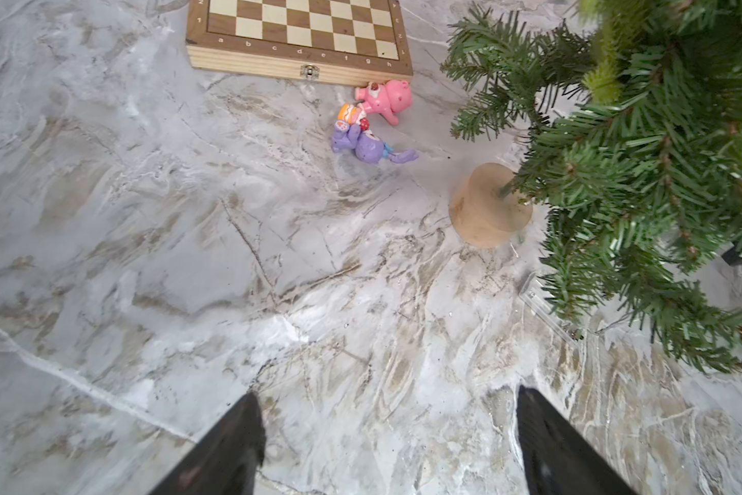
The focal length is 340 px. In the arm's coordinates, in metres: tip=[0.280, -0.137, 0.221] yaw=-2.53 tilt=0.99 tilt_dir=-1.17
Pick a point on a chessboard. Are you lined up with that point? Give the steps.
Chessboard: at (271, 24)
Spot straight below the gripper: (312, 408)
Offset right in the image ≈ -0.085 m
Offset up in the image ≈ 0.342 m
Image right, in the arm's axes = (cos(yaw), sin(yaw)) = (cos(-2.53), sin(-2.53)) = (-0.819, -0.574)
Image up, in the arm's axes = (-sin(yaw), cos(yaw)) = (0.574, -0.819)
Move = offset right * image right + offset up * image up = -0.085 * (-0.819, -0.574) + 0.342 * (0.574, -0.819) = (0.266, -0.231) m
Target = tip + move = (0.280, -0.137) + (0.266, -0.231) = (0.546, -0.368) m
Length of the move = sqrt(0.266^2 + (-0.231)^2) = 0.352 m
Lined up (within 0.02 m)? 0.352 >= 0.02, so no
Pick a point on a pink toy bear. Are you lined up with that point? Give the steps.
Pink toy bear: at (386, 99)
Spot straight below the gripper: (312, 408)
Offset right in the image ≈ 0.049 m
Offset up in the image ≈ 0.291 m
Image right, in the arm's axes = (cos(yaw), sin(yaw)) = (cos(-2.53), sin(-2.53)) = (-0.819, -0.574)
Image up, in the arm's axes = (-sin(yaw), cos(yaw)) = (0.574, -0.819)
Move = offset right * image right + offset up * image up = 0.049 * (-0.819, -0.574) + 0.291 * (0.574, -0.819) = (0.127, -0.266) m
Target = tip + move = (0.280, -0.137) + (0.127, -0.266) = (0.407, -0.403) m
Length of the move = sqrt(0.127^2 + (-0.266)^2) = 0.295 m
Lined up (within 0.02 m)? 0.295 >= 0.02, so no
